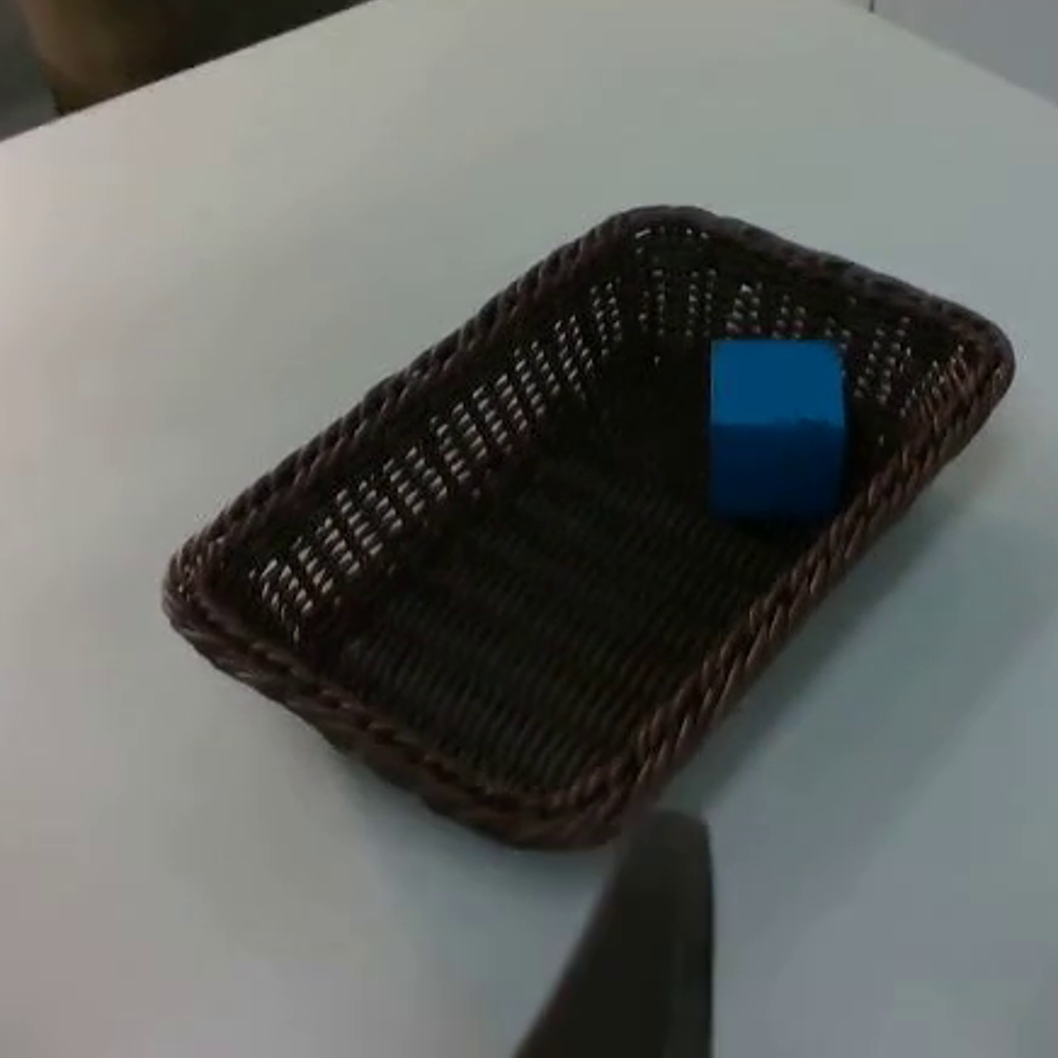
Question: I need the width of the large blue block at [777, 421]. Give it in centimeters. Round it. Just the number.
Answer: 5

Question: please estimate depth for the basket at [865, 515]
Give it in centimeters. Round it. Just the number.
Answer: 50

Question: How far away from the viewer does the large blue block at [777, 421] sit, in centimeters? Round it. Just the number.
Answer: 54

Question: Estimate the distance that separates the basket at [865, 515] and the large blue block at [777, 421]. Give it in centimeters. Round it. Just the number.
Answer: 6

